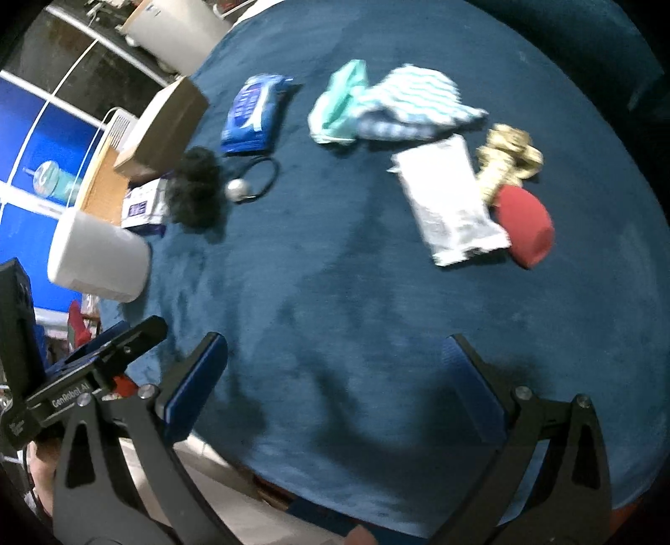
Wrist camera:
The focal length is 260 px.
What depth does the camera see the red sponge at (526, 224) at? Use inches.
I'd estimate 4.9 inches.
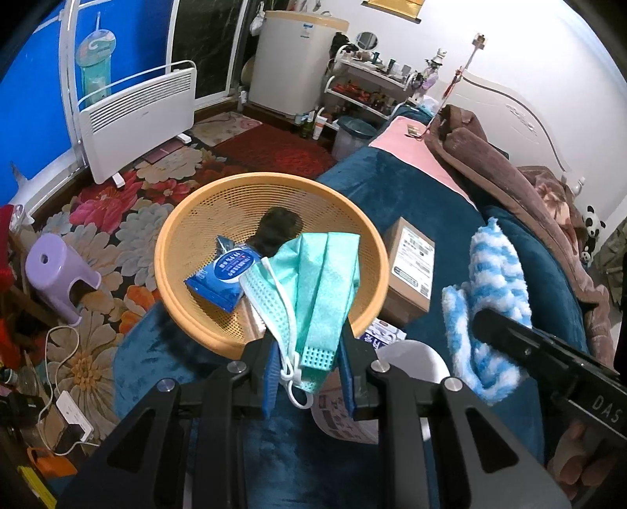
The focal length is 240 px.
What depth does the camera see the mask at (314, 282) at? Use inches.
I'd estimate 4.3 inches.
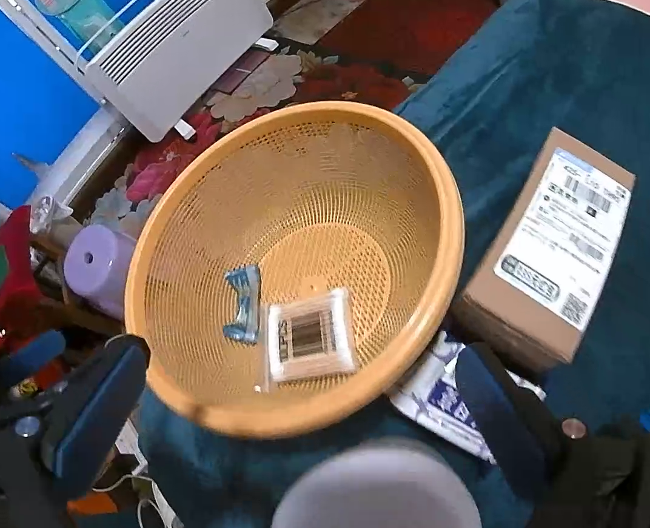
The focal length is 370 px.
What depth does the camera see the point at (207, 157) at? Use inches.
I'd estimate 13.0 inches.
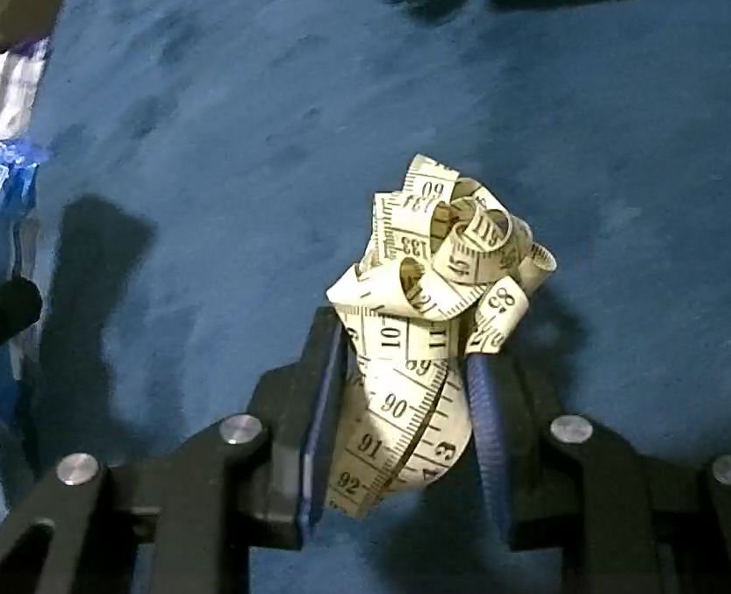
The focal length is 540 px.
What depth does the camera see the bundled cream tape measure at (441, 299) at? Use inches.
I'd estimate 4.2 inches.
